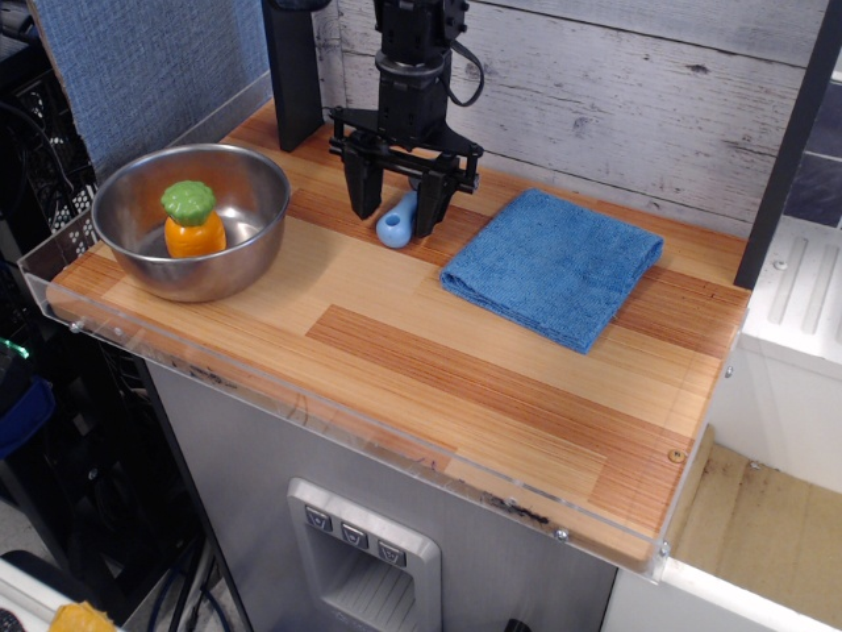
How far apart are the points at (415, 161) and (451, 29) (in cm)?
8.5
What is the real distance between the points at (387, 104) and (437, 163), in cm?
4.7
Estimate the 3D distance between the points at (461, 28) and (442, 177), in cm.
8.7
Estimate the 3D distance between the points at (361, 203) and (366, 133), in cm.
4.5
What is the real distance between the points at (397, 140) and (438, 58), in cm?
5.3
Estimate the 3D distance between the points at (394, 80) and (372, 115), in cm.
4.5
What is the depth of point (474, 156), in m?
0.481
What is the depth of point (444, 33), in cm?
44.5
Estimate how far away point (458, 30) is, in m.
0.466
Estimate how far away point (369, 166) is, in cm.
51.5
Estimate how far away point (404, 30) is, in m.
0.445
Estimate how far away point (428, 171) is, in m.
0.494
